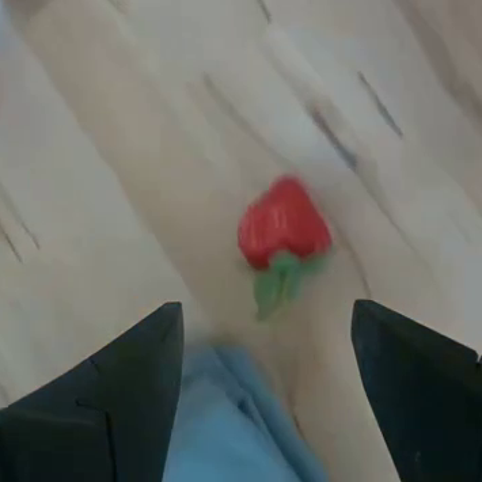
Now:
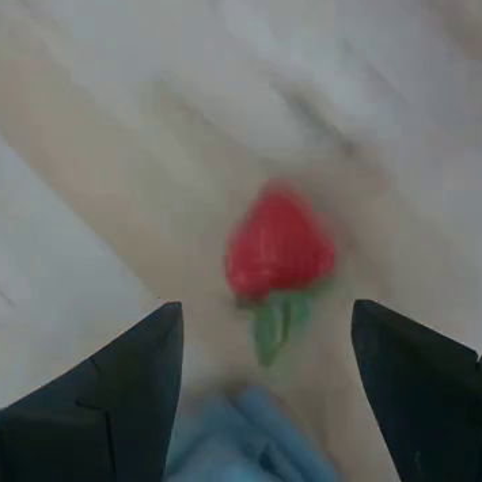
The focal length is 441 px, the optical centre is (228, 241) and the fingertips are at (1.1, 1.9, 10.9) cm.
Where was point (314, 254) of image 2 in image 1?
[314, 237]
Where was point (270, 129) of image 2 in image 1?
[290, 132]
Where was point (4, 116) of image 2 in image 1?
[69, 82]
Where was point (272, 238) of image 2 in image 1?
[281, 219]
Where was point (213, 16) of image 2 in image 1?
[258, 31]
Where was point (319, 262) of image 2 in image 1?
[318, 244]
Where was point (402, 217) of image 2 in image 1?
[388, 221]
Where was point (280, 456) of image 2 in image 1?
[253, 406]
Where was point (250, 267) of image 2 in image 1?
[259, 239]
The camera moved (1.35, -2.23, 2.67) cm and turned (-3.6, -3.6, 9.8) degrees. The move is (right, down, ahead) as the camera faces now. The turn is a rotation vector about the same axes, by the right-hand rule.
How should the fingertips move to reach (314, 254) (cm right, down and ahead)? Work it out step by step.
In image 1: (314, 237)
Lens distortion: small
Without the rotation = (314, 237) rotated by (3.6, 3.6, -9.8) degrees = (339, 192)
Parallax in y = 192 - 254 = -62 px
Pixels from centre = 192 - 241 = -49 px
Depth = (focal length * move down - pixels from centre * move ahead) / parallax = (441 * (-2.23) - (-49) * 2.67) / (-62) = (-983.43 - (-130.83)) / (-62) = -852.6 / (-62) = 13.8 cm
Right of the camera = (x - centre x) * depth / focal length = (314 - 228) * 13.8 / 441 = 2.7 cm
Down from the camera = (y - centre y) * depth / focal length = (254 - 241) * 13.8 / 441 = 0.4 cm
Offset = (right, down, depth) - fingertips = (2.7, 0.4, 13.8) - (1.1, 1.9, 10.9) = (1.6, -1.5, 2.9) cm
Between the fingers? no
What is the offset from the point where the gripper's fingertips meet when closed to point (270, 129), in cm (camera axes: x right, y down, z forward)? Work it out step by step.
In image 1: (290, 132)
Lens distortion: small
Without the rotation = (290, 132) rotated by (3.6, 3.6, -9.8) degrees = (297, 89)
Parallax in y = 89 - 129 = -40 px
Pixels from centre = 89 - 241 = -152 px
Depth = (focal length * move down - pixels from centre * move ahead) / parallax = (441 * (-2.23) - (-152) * 2.67) / (-40) = (-983.43 - (-405.84)) / (-40) = -577.59 / (-40) = 14.4 cm
Right of the camera = (x - centre x) * depth / focal length = (270 - 228) * 14.4 / 441 = 1.4 cm
Down from the camera = (y - centre y) * depth / focal length = (129 - 241) * 14.4 / 441 = -3.7 cm
Offset = (right, down, depth) - fingertips = (1.4, -3.7, 14.4) - (1.1, 1.9, 10.9) = (0.3, -5.6, 3.5) cm
Between the fingers? no
